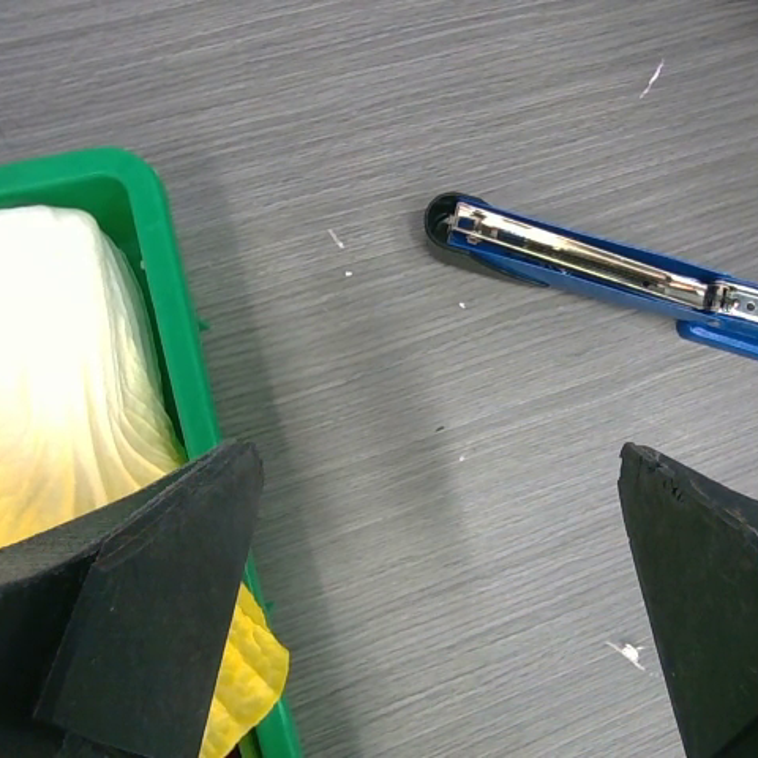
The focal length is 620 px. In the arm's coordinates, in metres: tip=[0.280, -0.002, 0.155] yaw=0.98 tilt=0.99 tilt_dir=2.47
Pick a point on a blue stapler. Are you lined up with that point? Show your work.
Blue stapler: at (750, 319)
Spot straight below the gripper: (403, 455)
Error right in the image ~ 0.161 m
Error up in the image ~ 0.063 m
Image right, in the arm's axes = (cos(yaw), sin(yaw)) = (cos(0.98), sin(0.98)) = (0.557, 0.830)
Image up, in the arm's axes = (-sin(yaw), cos(yaw)) = (-0.830, 0.557)
Move = error right * image right + error up * image up = 0.161 * (0.557, 0.830) + 0.063 * (-0.830, 0.557) = (0.037, 0.169) m
New position = tip + move = (0.280, -0.002) + (0.037, 0.169) = (0.317, 0.167) m
Length of the move = sqrt(0.037**2 + 0.169**2) = 0.173 m
Lined up (within 0.02 m)? 0.173 >= 0.02, so no
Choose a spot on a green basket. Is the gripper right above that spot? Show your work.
Green basket: at (108, 182)
Spot straight below the gripper: (403, 455)
Error right in the image ~ -0.112 m
Error up in the image ~ 0.098 m
Image right, in the arm's axes = (cos(yaw), sin(yaw)) = (cos(0.98), sin(0.98)) = (0.557, 0.830)
Image up, in the arm's axes = (-sin(yaw), cos(yaw)) = (-0.830, 0.557)
Move = error right * image right + error up * image up = -0.112 * (0.557, 0.830) + 0.098 * (-0.830, 0.557) = (-0.144, -0.038) m
New position = tip + move = (0.280, -0.002) + (-0.144, -0.038) = (0.136, -0.040) m
Length of the move = sqrt((-0.144)**2 + (-0.038)**2) = 0.149 m
Lined up (within 0.02 m)? 0.149 >= 0.02, so no
